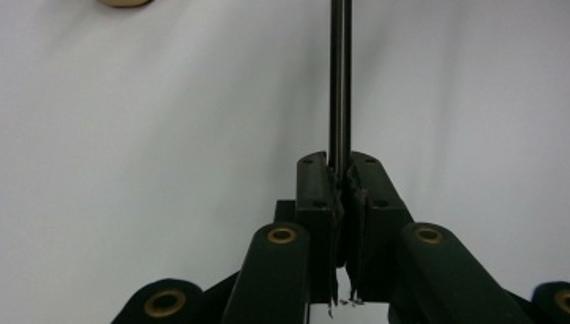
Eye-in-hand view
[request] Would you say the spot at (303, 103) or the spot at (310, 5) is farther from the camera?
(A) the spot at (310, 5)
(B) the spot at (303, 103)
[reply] A
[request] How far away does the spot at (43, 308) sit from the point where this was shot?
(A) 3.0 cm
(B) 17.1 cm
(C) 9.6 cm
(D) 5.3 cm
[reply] B
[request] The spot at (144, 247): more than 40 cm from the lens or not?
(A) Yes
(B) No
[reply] B
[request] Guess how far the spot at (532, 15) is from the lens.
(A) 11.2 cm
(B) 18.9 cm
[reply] B
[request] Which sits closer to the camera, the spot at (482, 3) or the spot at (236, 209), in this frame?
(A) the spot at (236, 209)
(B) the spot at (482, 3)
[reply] A
